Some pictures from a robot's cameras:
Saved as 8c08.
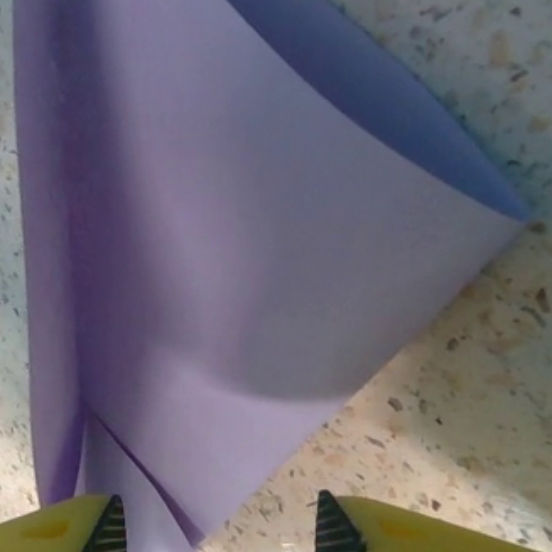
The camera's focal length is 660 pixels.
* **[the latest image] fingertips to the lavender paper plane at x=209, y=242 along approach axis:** 4.1 cm.
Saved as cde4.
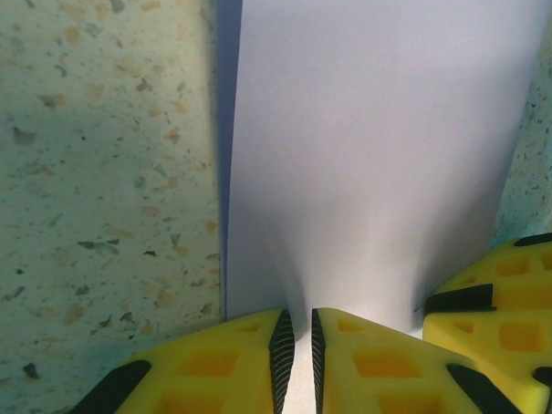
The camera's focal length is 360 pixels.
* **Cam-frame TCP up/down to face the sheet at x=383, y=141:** Up.
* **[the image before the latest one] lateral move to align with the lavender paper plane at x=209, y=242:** Left 0.2 cm.
